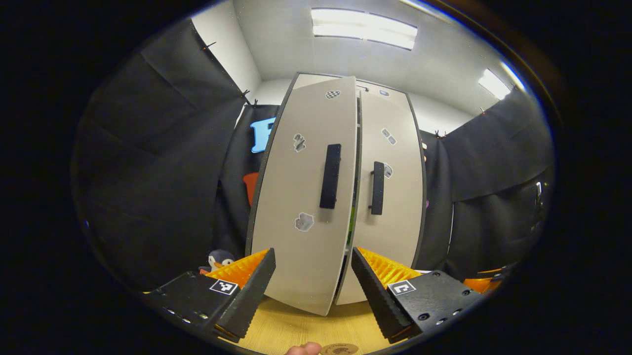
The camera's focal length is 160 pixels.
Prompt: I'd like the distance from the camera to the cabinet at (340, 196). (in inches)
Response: Maybe 12.3 in.

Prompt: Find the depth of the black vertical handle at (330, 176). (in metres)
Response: Maybe 0.324 m.

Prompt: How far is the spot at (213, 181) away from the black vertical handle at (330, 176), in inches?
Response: Best guess: 30.7 in.

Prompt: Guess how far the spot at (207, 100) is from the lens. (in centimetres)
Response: 65.4 cm from the camera.

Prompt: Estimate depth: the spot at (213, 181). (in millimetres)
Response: It's about 789 mm away.

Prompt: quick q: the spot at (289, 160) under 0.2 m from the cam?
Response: no

